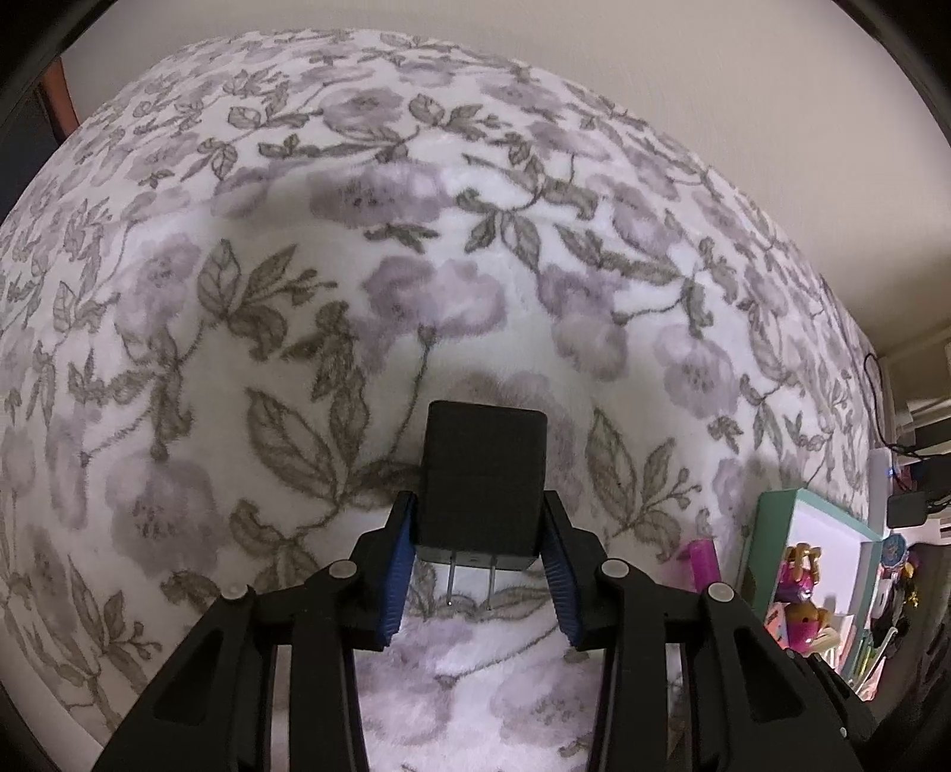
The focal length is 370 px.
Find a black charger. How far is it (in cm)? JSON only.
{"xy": [483, 454], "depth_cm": 11.2}
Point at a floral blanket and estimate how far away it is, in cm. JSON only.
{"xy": [298, 239], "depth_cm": 15.6}
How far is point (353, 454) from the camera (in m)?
0.141
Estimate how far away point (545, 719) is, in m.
0.127
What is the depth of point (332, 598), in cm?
6.7
